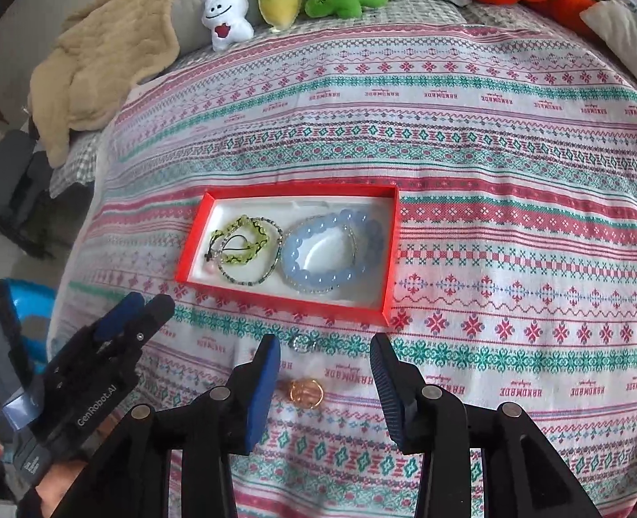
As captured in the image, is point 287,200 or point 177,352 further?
point 177,352

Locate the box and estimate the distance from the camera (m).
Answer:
(298, 303), 0.185 m

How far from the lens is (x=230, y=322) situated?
0.794 ft

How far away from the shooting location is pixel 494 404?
0.152m

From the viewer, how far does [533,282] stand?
0.566 feet

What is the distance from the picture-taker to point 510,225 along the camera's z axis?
0.190 metres

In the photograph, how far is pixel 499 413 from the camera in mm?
60

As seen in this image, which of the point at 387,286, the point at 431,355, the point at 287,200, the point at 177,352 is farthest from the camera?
the point at 177,352

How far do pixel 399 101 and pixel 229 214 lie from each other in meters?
0.226

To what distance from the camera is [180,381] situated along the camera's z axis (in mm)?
234

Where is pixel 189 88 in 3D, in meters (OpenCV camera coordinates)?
(-0.237, -0.314, 0.396)

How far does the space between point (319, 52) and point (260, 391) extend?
1.338 ft

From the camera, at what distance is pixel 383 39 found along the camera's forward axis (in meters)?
0.287

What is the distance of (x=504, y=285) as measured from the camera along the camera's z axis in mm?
180

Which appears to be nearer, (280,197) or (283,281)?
(283,281)

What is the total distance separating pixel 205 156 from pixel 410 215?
268 mm

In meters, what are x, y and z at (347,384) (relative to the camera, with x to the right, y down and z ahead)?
(0.021, 0.095, 0.192)

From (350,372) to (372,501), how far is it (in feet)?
0.355

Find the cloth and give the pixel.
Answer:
[504,180]
